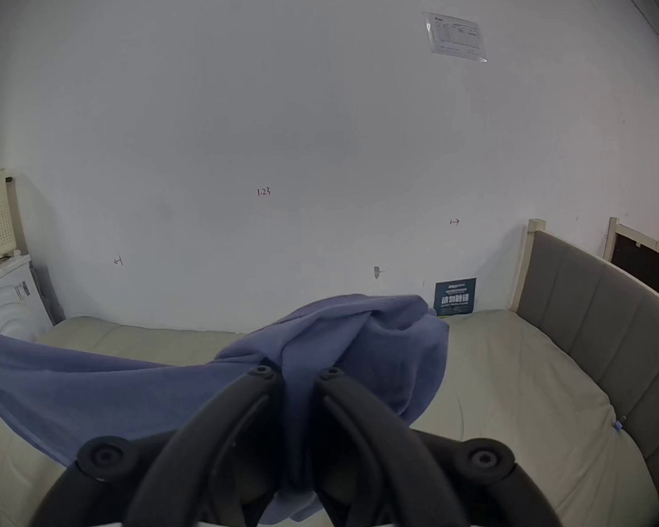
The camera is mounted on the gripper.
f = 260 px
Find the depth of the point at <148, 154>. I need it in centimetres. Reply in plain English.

In camera coordinates, the point at <148, 154> has a depth of 64.0cm.

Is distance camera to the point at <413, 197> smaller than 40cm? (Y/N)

N

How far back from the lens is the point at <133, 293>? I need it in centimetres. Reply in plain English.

The point at <133, 293> is at a depth of 81.8cm.

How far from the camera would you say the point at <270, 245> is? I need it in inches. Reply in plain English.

From the lens, the point at <270, 245> is about 30.6in away.

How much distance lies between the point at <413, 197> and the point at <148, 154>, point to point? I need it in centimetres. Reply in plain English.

The distance separating the point at <413, 197> and the point at <148, 154> is roughly 87.7cm.

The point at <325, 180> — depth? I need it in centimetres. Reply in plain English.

Looking through the camera, the point at <325, 180> is about 71.9cm away.

